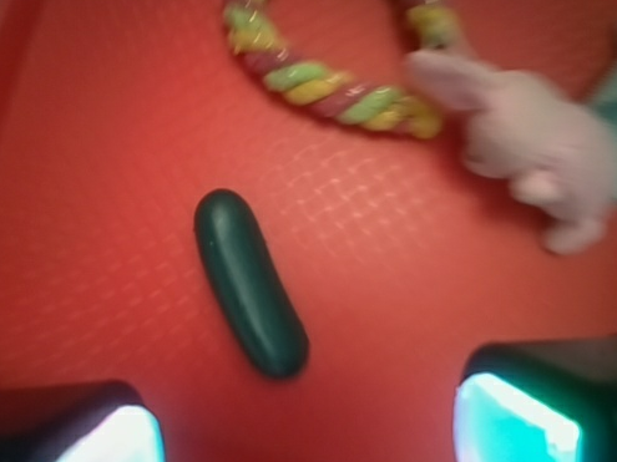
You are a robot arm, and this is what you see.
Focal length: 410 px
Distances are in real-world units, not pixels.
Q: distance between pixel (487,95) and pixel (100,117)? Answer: 0.149 m
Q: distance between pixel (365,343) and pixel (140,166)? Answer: 0.116 m
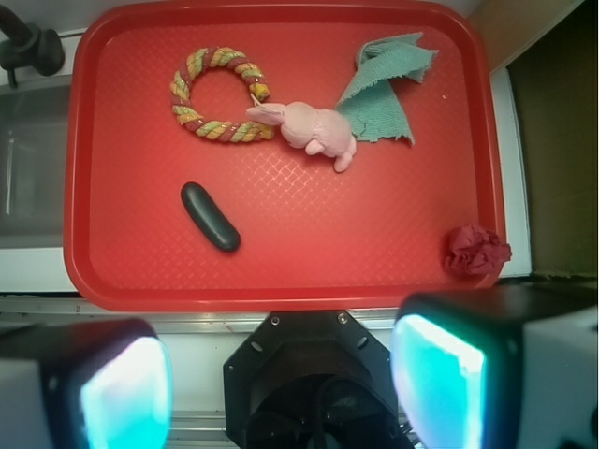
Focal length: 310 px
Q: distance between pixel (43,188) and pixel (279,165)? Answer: 0.234 m
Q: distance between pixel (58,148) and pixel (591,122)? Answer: 0.484 m
